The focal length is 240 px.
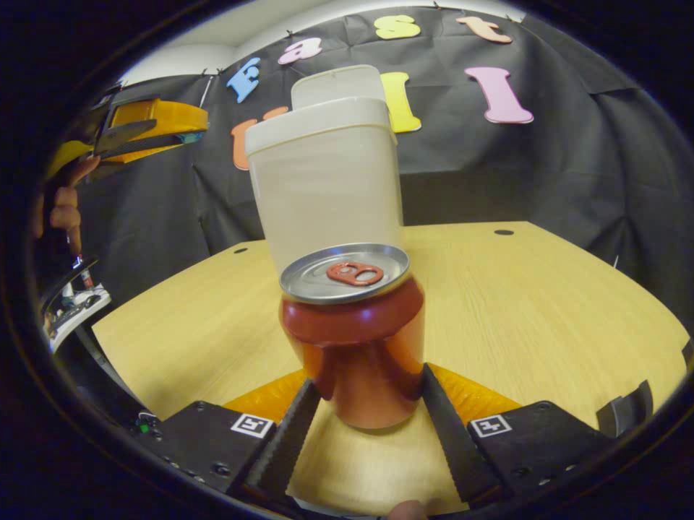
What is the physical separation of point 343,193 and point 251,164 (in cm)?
14.6

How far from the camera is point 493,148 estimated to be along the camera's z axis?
51.1cm

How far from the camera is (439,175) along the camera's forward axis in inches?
24.23

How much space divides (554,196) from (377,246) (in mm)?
763

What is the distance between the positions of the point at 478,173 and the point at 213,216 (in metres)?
1.154

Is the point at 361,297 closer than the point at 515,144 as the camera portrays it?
Yes

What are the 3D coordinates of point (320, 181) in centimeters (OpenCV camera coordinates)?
(-3.4, -10.8, 26.7)

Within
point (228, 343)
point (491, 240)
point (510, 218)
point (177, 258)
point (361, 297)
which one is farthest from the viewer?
point (177, 258)

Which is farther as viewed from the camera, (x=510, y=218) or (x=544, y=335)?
(x=510, y=218)

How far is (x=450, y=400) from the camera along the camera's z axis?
0.085 metres

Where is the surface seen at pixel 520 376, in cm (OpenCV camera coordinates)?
(14.5, 11.3, 13.1)

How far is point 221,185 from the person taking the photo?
0.939 metres

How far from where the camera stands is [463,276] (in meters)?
0.334

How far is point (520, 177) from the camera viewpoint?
0.514m

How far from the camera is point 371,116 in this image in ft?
0.733

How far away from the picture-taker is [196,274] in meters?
0.630

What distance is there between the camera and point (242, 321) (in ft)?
1.044

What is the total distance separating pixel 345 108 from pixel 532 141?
24.91 inches

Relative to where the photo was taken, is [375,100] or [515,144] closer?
[375,100]

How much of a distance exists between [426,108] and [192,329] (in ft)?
2.859

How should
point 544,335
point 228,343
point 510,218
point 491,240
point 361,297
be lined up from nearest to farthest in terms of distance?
point 361,297 → point 544,335 → point 228,343 → point 491,240 → point 510,218

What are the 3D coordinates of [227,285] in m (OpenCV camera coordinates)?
(-0.277, 0.063, 0.479)

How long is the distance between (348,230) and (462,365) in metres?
0.216
